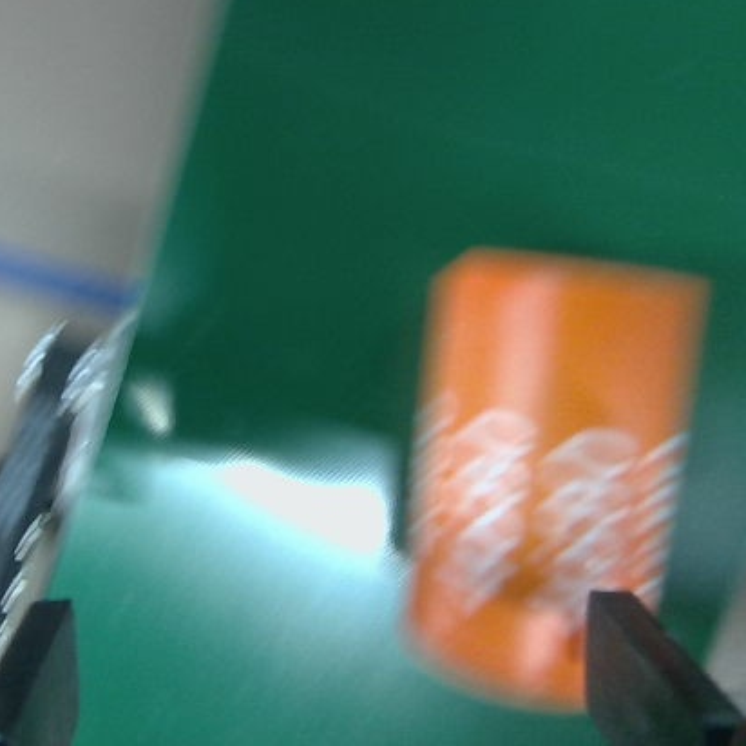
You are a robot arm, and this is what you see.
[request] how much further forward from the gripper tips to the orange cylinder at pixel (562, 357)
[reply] 0.4 inches.
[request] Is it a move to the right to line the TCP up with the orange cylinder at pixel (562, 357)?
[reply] Yes.
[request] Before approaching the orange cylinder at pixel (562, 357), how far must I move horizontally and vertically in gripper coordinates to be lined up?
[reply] 1.9 inches to the right and 1.9 inches up.
